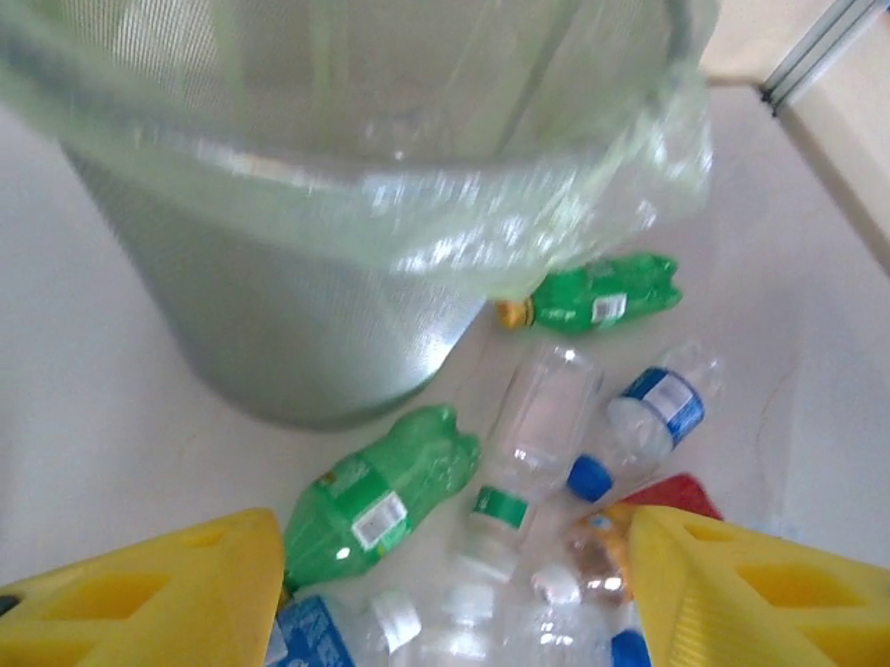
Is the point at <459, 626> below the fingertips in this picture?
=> yes
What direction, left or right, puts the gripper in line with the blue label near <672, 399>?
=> right
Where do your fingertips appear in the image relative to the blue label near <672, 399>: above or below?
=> below
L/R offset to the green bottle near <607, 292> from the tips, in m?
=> 0.123 metres right
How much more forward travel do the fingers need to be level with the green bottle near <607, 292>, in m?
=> 0.334 metres
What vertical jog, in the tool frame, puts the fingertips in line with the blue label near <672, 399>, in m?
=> 0.145 metres down
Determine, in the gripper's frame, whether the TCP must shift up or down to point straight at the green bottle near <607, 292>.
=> down
